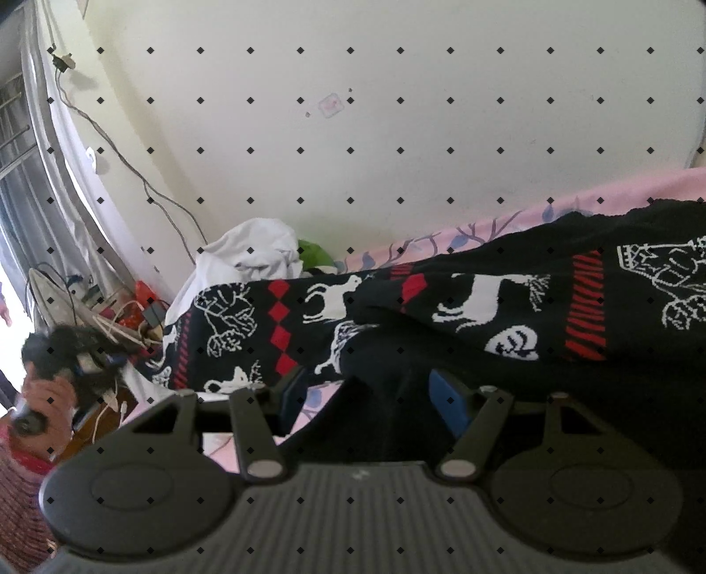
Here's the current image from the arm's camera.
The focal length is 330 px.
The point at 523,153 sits 10.8 in from the camera.
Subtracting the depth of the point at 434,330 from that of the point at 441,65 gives 1.9 in.
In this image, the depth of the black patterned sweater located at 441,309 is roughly 8.4 in.
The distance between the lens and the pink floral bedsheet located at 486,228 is 13.2 in.
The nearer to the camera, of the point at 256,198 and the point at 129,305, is the point at 256,198.
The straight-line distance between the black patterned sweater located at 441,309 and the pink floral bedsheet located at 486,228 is 6.7 in.
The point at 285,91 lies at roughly 13.5 in from the camera.
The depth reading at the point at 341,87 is 12.4 in.
